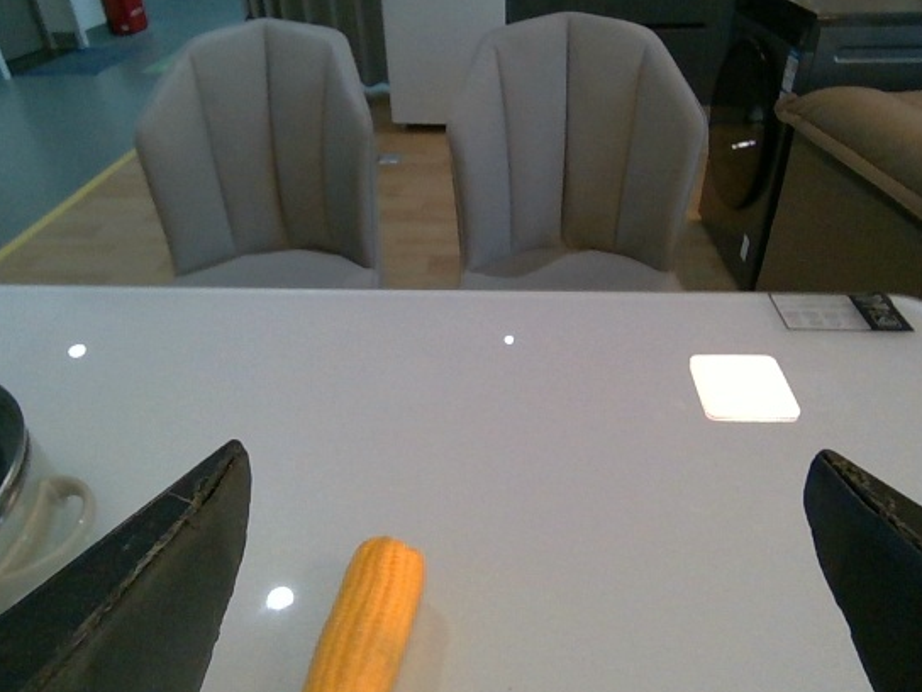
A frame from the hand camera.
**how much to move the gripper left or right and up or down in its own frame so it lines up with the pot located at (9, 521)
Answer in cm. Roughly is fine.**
left 26 / down 21

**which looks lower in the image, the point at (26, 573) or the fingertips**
the point at (26, 573)

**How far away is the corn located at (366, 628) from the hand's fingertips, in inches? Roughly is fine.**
13

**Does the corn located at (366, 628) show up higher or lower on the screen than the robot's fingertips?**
lower

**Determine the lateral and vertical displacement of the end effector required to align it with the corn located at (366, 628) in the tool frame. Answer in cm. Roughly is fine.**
left 7 / down 28

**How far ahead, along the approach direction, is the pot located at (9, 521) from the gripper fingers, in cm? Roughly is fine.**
18

